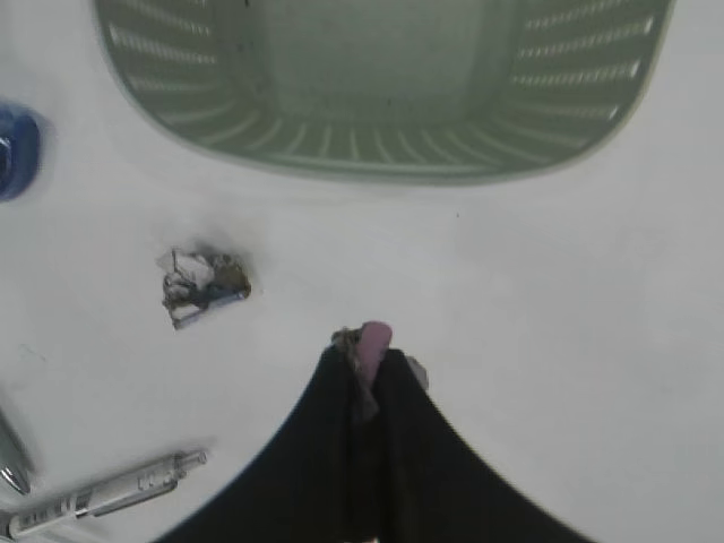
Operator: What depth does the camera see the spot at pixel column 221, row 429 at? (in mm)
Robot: roughly 262 mm
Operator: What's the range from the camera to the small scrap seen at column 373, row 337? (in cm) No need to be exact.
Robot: roughly 12 cm
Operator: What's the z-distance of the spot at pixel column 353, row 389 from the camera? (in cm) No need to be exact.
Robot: roughly 10 cm
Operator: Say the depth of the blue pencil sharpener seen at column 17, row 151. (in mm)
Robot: roughly 220 mm
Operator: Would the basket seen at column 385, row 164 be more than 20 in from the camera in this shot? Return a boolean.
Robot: false
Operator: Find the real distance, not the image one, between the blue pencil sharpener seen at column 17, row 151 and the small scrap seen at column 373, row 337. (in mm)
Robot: roughly 182 mm
